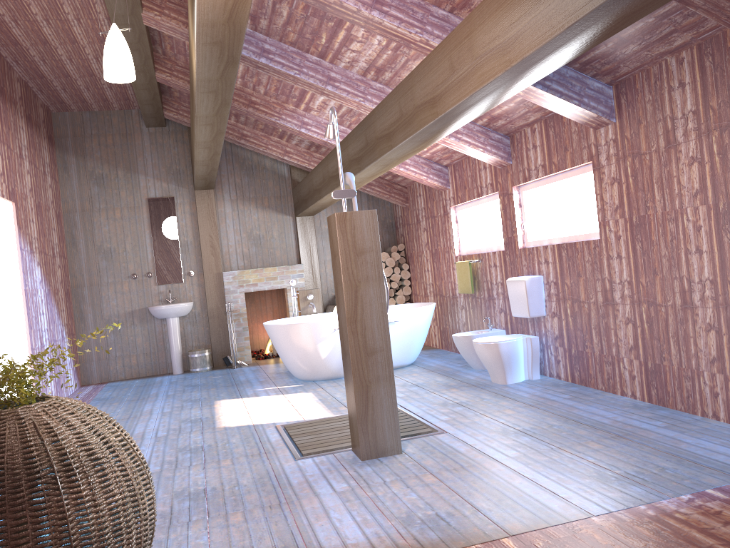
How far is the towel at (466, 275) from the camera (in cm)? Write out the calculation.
Endpoints: (463, 261), (466, 293)
Real size ≈ 36.2 cm
Size in the image = √((466 - 463)² + (293 - 261)²) = 32 px
Focal length ≈ 630 px
Distance = focal length × real size / size in the image = 630 × 36.2 / 32 = 712.7 cm
